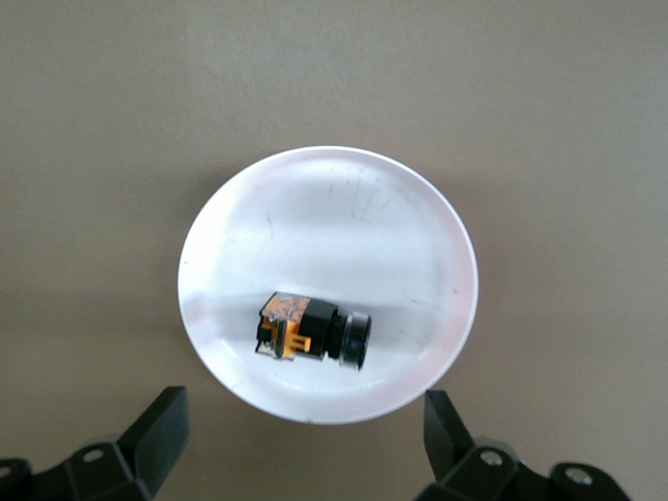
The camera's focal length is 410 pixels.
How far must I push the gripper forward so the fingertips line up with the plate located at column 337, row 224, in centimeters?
Only counting the approach direction, the plate located at column 337, row 224 is forward of the fingertip plane by 10.0 cm.
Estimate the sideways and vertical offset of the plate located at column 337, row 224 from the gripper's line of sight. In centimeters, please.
To point right at the plate located at column 337, row 224, I need to shift 1.2 cm right and 6.6 cm up.
